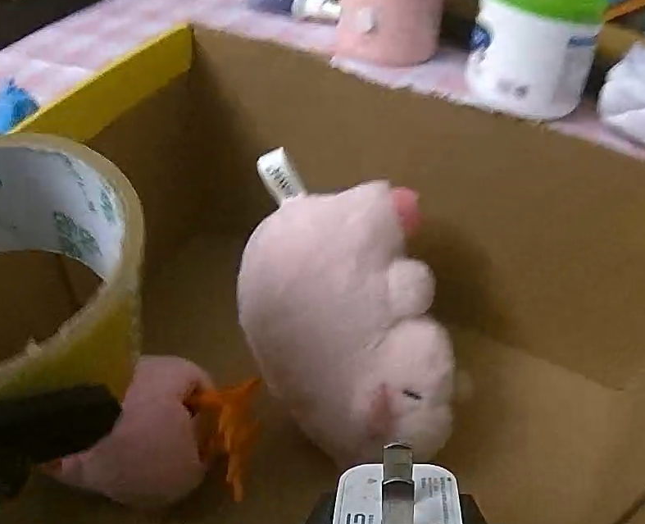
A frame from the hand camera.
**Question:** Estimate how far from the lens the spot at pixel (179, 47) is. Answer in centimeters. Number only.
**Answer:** 25.8

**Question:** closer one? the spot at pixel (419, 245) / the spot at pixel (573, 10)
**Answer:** spot at pixel (419, 245)

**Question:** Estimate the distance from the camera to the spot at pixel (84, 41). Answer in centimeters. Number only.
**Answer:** 54.3

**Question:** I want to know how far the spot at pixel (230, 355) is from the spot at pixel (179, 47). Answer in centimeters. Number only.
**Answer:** 14.0

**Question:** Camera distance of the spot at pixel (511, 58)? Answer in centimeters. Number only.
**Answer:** 41.6

